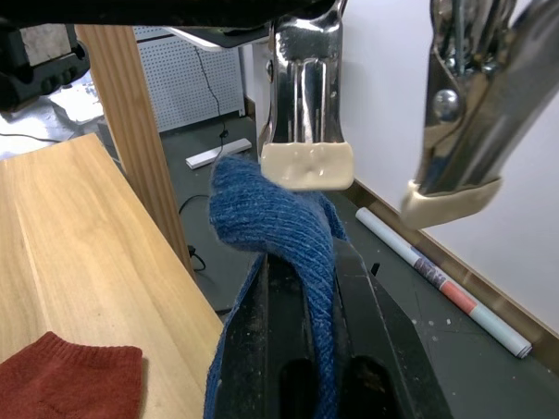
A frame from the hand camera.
Find the depth of the blue sock at column 276, row 230.
(1) 22 mm
(2) 74 mm
(3) 40 mm
2
What distance separates the point at column 280, row 22 from the camera?
(1) 69 mm
(2) 49 mm
1
How far from the camera would you say the point at column 118, row 253 is?
(1) 317 mm
(2) 178 mm
1
farther from camera: the point at column 491, row 341 or the point at column 368, row 323?
(1) the point at column 368, row 323
(2) the point at column 491, row 341
2
What's the length of the vector from the point at column 280, row 22 to the blue sock at column 276, row 230?
(1) 41 mm
(2) 23 mm
1
Which is farther from the spot the photo was taken from, the point at column 500, row 132 or the point at column 68, row 334?
(1) the point at column 68, row 334
(2) the point at column 500, row 132
1
I'm wondering how far the point at column 500, row 132 is from the point at column 368, row 323.
(1) 33 mm
(2) 52 mm
(3) 82 mm
2
